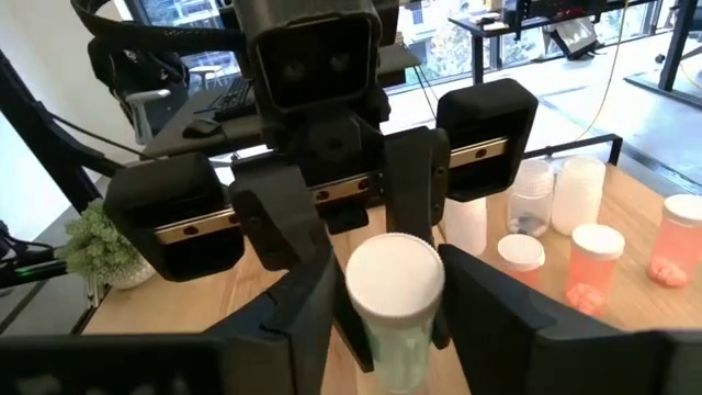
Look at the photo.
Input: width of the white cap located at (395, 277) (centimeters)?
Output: The breadth of the white cap located at (395, 277) is about 2.5 centimeters.
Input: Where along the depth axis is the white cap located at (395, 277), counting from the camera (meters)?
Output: Seen from the camera, the white cap located at (395, 277) lies at a depth of 0.094 meters.
